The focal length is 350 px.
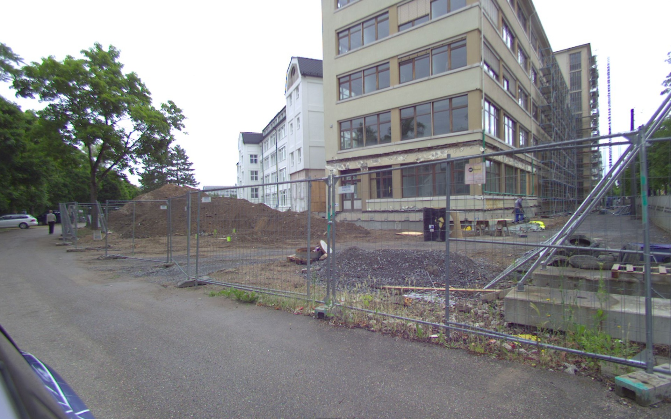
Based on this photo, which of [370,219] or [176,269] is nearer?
[176,269]

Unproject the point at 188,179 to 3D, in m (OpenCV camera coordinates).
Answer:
(-31.77, -6.23, 78.38)

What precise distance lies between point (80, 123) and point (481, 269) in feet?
76.2

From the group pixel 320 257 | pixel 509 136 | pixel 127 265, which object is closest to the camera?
pixel 320 257

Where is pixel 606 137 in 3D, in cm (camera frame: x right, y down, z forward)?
(232, -58, 293)

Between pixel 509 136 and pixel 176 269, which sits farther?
pixel 509 136

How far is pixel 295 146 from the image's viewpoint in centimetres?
4506

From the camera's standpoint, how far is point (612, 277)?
5.14 meters

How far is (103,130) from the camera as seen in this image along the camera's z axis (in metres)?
19.5

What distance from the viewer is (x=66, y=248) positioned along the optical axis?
51.9 ft

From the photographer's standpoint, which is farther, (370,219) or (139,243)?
(370,219)

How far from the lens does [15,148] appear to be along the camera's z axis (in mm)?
26256

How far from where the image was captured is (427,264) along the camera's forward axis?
23.8ft

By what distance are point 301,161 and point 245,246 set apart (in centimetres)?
2904

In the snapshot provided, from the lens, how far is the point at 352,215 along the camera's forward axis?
29.2 metres

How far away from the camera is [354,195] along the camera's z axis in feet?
96.6

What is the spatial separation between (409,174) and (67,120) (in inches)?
899

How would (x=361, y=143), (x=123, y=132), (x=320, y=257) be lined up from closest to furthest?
(x=320, y=257) → (x=123, y=132) → (x=361, y=143)

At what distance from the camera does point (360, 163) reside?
94.0ft

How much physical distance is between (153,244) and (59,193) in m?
53.3

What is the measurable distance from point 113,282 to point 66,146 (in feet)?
72.1

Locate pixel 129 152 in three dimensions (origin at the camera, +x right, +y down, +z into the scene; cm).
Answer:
(-1176, -316, 2037)

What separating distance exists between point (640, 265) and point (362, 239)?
12045 millimetres
